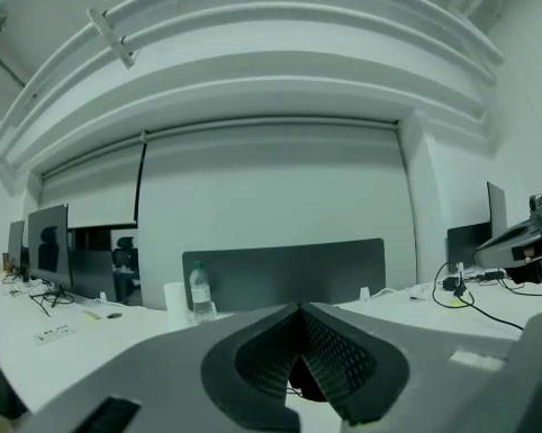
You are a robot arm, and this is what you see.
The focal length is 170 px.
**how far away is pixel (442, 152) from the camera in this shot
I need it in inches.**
27.8

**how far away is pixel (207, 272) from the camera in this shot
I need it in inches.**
24.4

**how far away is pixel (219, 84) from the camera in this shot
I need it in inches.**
32.3

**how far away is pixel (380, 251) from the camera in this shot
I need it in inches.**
23.3

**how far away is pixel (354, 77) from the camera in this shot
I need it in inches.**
31.1

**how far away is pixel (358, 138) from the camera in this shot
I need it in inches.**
37.1

